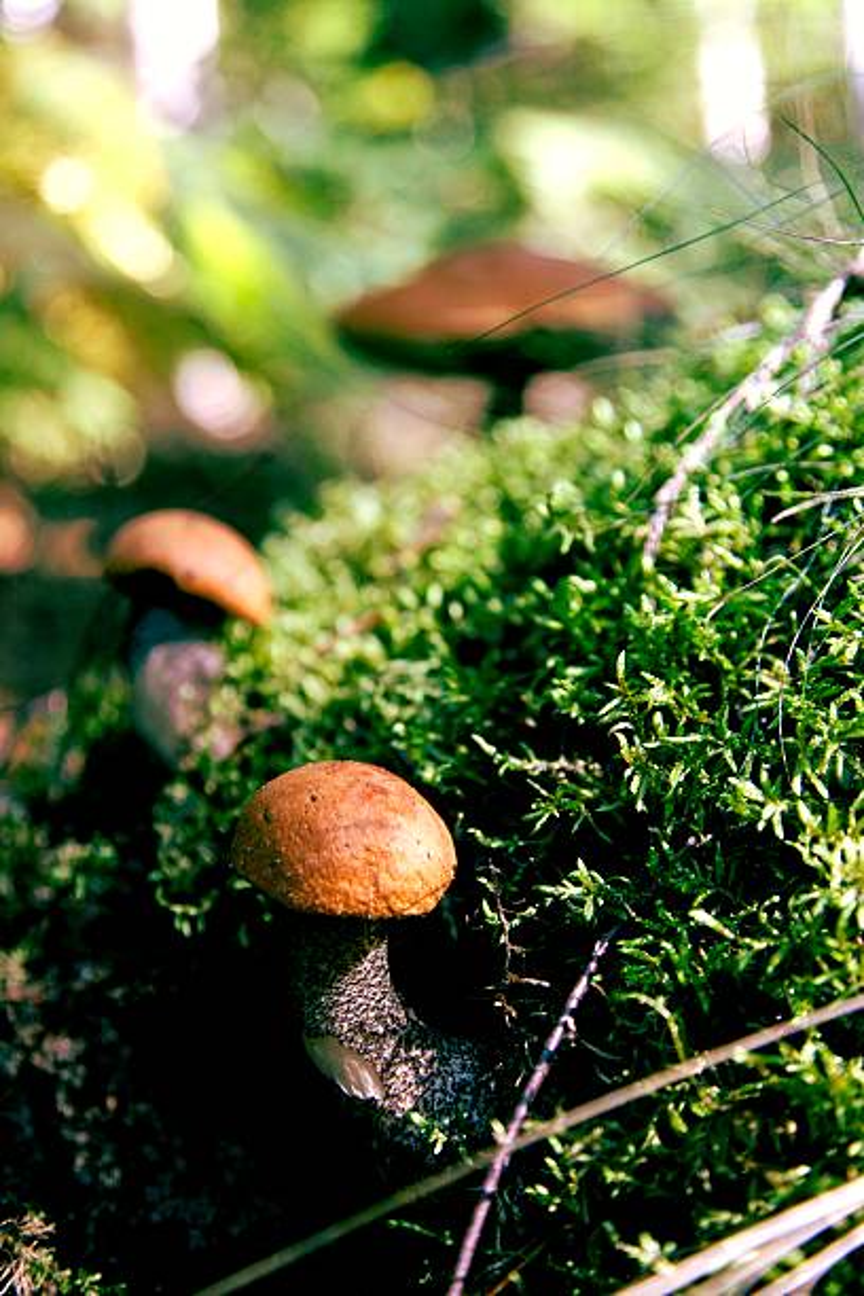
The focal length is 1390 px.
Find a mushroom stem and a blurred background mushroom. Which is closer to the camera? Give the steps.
Mushroom stem: pixel (384, 1038), depth ≈ 31.5 cm
Blurred background mushroom: pixel (502, 314), depth ≈ 59.2 cm
Depths: 31.5 < 59.2
Answer: mushroom stem
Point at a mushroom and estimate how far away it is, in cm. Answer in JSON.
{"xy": [346, 930], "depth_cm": 30.9}
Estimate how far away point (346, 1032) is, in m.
0.313
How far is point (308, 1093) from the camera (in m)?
0.339
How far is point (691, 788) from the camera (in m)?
0.313
